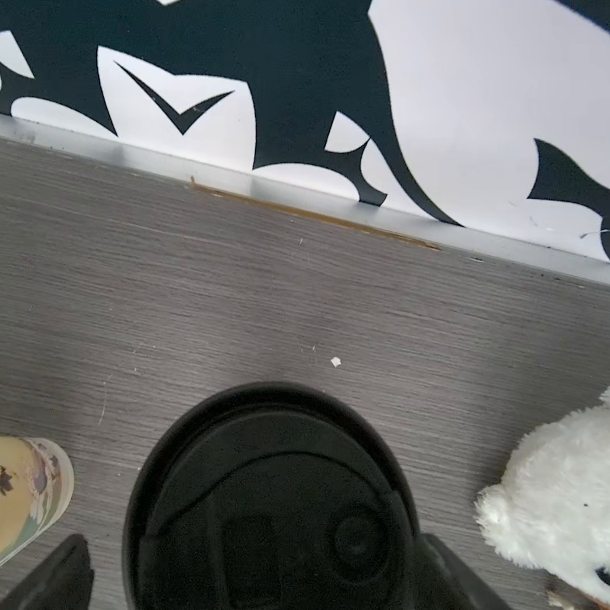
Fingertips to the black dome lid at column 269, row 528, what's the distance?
about 0.006 meters
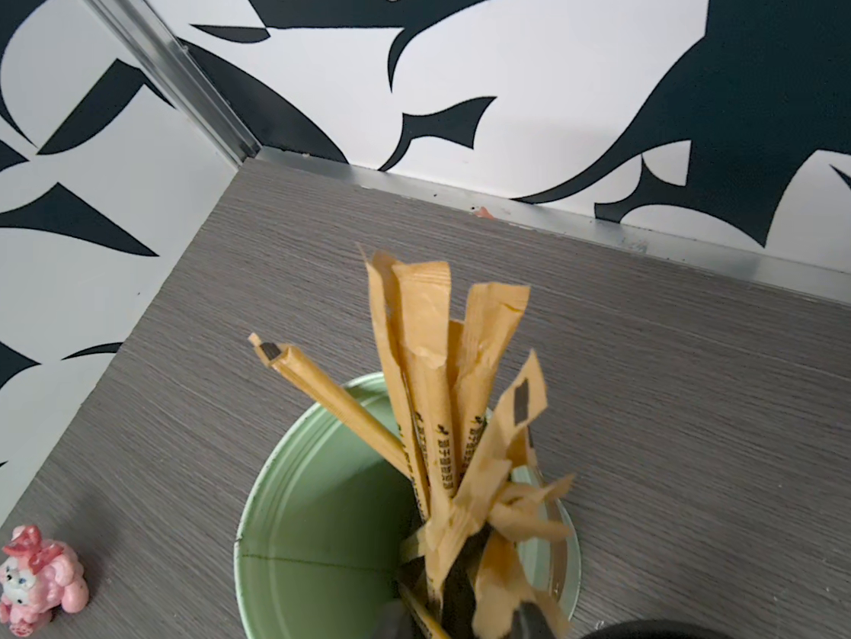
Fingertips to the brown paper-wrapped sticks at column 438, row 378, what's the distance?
about 0.057 meters
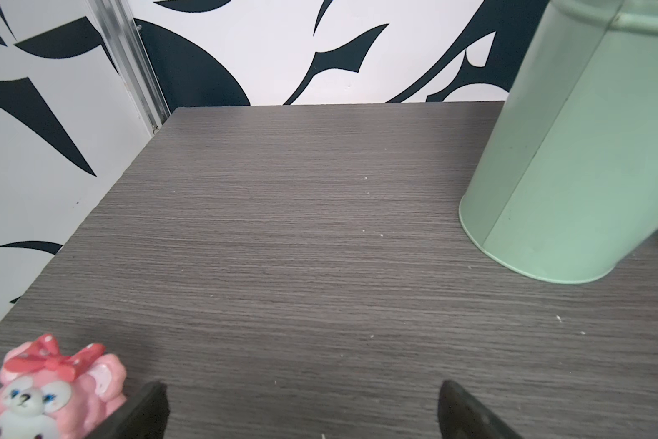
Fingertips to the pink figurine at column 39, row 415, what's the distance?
about 0.120 meters
